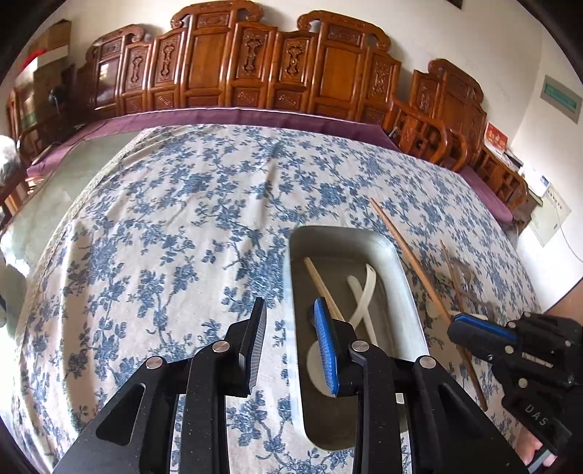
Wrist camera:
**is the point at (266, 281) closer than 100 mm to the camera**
nope

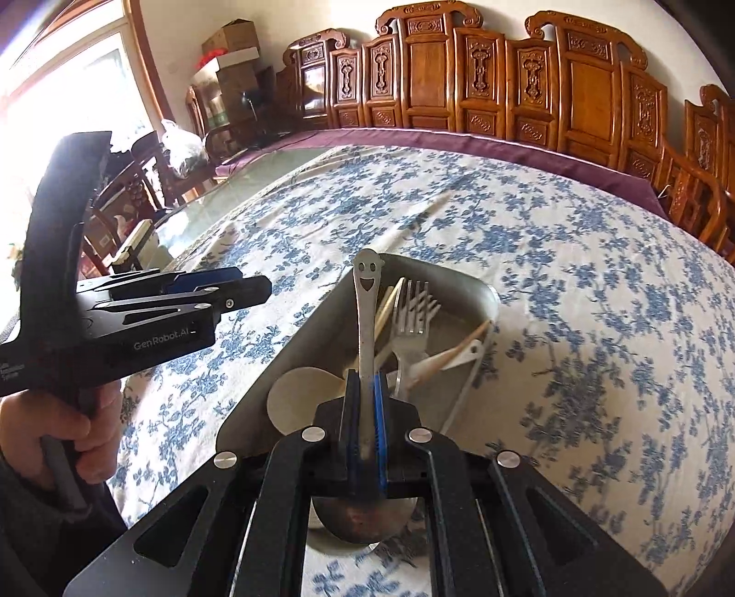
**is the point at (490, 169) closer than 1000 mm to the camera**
yep

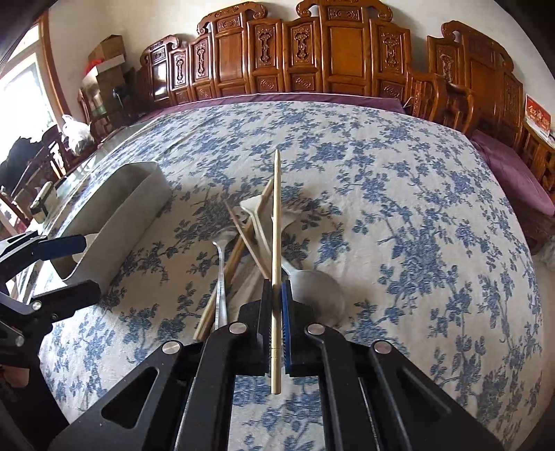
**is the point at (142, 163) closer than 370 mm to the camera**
yep

